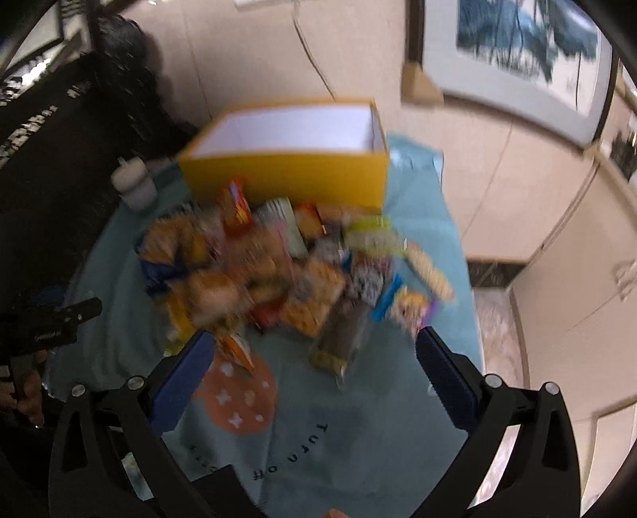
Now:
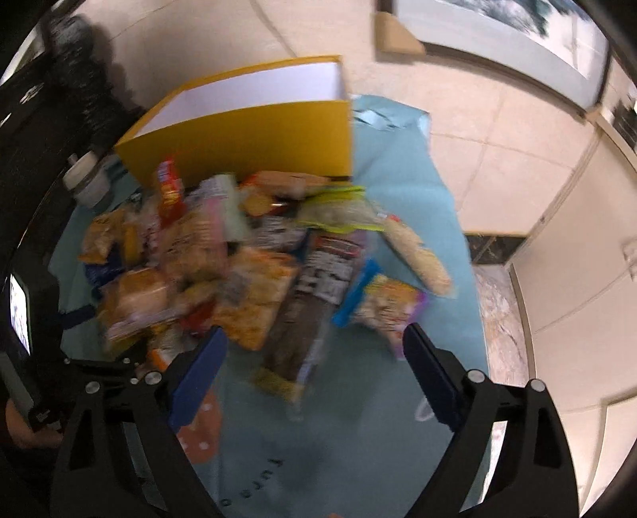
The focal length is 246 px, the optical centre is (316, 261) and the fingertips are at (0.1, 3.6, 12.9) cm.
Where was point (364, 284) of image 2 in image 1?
[392, 292]
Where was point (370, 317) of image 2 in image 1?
[396, 317]
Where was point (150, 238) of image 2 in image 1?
[216, 245]
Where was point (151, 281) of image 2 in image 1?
[224, 281]
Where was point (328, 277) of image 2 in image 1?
[368, 286]
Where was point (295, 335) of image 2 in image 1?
[344, 327]
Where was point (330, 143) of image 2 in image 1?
[370, 184]
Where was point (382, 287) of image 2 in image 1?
[405, 295]
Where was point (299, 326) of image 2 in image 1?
[347, 321]
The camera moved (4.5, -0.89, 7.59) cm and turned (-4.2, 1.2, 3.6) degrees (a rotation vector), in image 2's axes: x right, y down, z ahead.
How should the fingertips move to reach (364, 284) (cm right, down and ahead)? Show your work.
Match in image 1: (392, 292)
Lens distortion: too large to triangulate
Depth by eye ≈ 20.5 cm
Right of the camera = (x - centre x) × depth / focal length = (364 - 316) × 20.5 / 246 = 4.0 cm
Down from the camera = (y - centre y) × depth / focal length = (284 - 261) × 20.5 / 246 = 1.9 cm
From the fingertips = (right, down, depth) - fingertips = (4.0, 1.9, 20.5) - (0.1, 3.6, 12.9) = (3.9, -1.7, 7.6) cm
Between the fingers? no
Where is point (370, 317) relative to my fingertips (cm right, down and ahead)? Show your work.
Match in image 1: (396, 317)
Lens distortion: small
Corrected for the turn = (396, 317) rotated by (4.2, -1.2, -3.6) degrees = (392, 293)
Disparity in y = 293 - 317 = -24 px
Pixels from centre = 293 - 261 = 32 px
Depth = (focal length × move down - pixels from centre × move ahead) / disparity = (246 × (-0.89) - 32 × 7.59) / (-24) = (-218.94 - 242.88) / (-24) = -461.82 / (-24) = 19.2 cm
Right of the camera ≈ 4.4 cm
Down from the camera ≈ 4.6 cm
From the fingertips = (right, down, depth) - fingertips = (4.4, 4.6, 19.2) - (0.1, 3.6, 12.9) = (4.3, 1.0, 6.3) cm
Between the fingers? no
